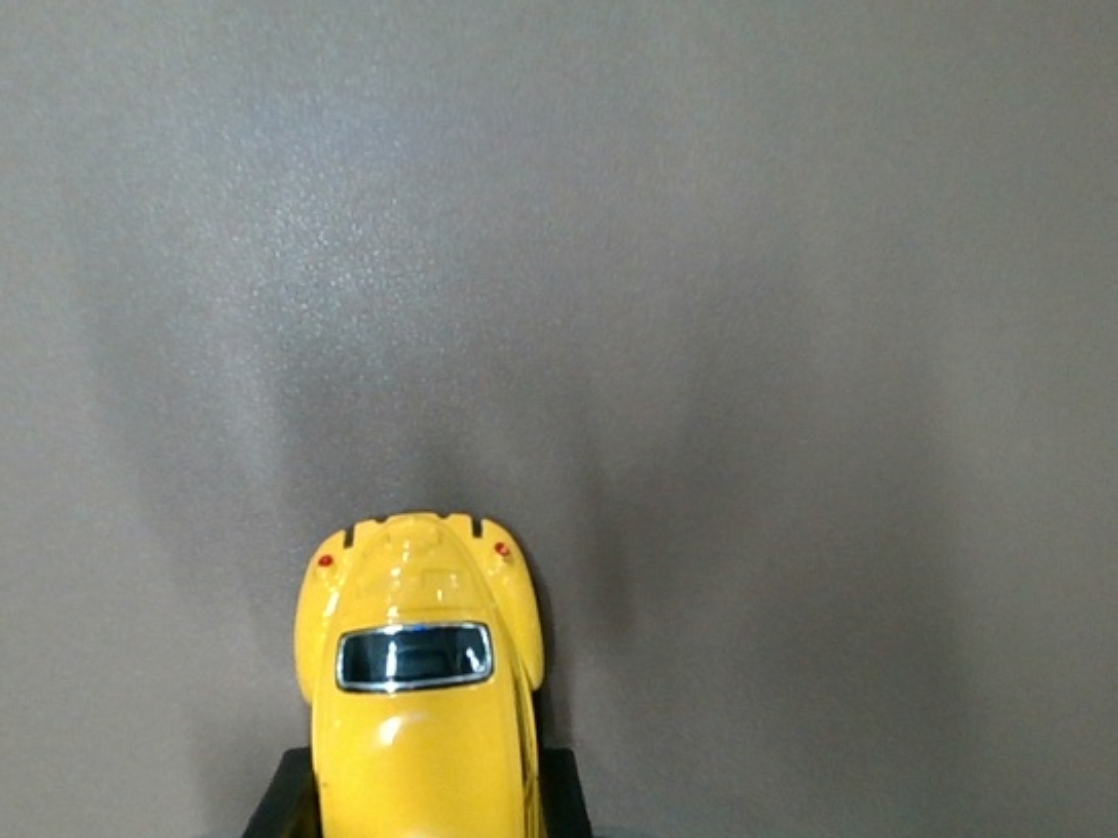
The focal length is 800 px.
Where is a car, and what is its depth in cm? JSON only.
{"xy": [418, 606], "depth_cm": 13.4}
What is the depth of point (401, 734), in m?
0.13
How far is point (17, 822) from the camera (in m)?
0.17
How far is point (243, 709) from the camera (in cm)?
16.6
